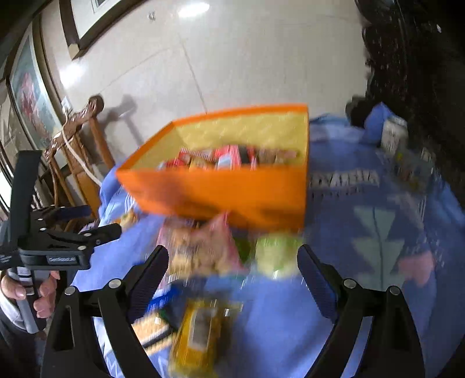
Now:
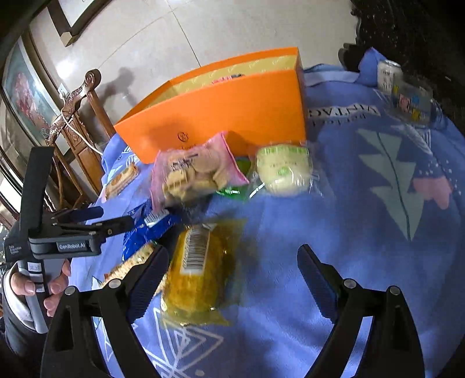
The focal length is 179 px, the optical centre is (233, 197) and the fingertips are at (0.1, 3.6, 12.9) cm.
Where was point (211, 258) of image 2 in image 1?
[212, 336]
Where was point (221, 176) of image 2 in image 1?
[222, 266]
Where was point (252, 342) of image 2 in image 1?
out of view
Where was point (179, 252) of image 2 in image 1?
[185, 325]
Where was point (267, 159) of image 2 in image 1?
[265, 251]
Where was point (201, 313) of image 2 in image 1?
[203, 373]
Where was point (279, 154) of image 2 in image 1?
[277, 249]
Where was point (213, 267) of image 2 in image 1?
[214, 344]
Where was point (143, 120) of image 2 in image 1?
[144, 177]
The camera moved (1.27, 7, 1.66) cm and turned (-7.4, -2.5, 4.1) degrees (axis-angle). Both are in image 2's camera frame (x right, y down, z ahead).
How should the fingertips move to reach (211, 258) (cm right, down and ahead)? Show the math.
Same point in image 1: (212, 336)
Lens distortion: too large to triangulate
Estimated depth ≈ 13.5 cm
Right of the camera ≈ -1.8 cm
Down from the camera ≈ 4.8 cm
From the fingertips = (right, down, depth) - fingertips = (-1.8, 4.8, 13.5) - (0.1, 3.6, 12.9) = (-1.9, 1.2, 0.6) cm
If I closed now, would that point be between the fingertips? maybe
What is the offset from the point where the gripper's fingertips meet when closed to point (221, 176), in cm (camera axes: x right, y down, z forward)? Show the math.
Same point in image 1: (222, 266)
Lens distortion: small
With the camera's turn undone = (222, 266) rotated by (7.4, 2.5, -4.1) degrees = (234, 241)
Parallax in y = 241 - 176 = 65 px
Pixels from centre = 241 - 197 = 44 px
Depth = (focal length · move down - pixels from centre · move ahead) / parallax = (179 · 7 - 44 · 1.66) / 65 = (1253 - 73.04) / 65 = 1179.96 / 65 = 18.2 cm
Right of the camera = (x - centre x) · depth / focal length = (221 - 233) · 18.2 / 179 = -1.2 cm
Down from the camera = (y - centre y) · depth / focal length = (176 - 197) · 18.2 / 179 = -2.1 cm
From the fingertips = (right, down, depth) - fingertips = (-1.2, -2.1, 18.2) - (0.1, 3.6, 12.9) = (-1.3, -5.7, 5.3) cm
If I closed now, would that point be between the fingertips? no
